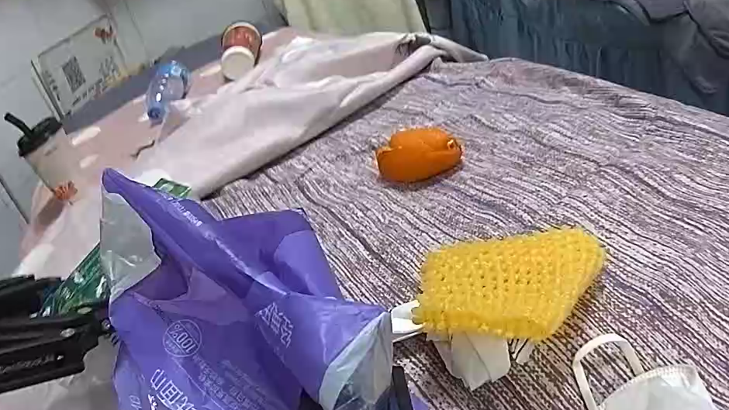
Q1. how far away is the purple plastic bag from the camera in this shot
Report lengths in cm.
A1. The camera is 14.1 centimetres from the purple plastic bag.

Q2. I need the length of the small orange fruit. Report lengths in cm.
A2. Around 7.0 centimetres long.

Q3. Tell me the distance from the viewpoint to the small orange fruit. Report lengths in cm.
A3. Around 36.9 centimetres.

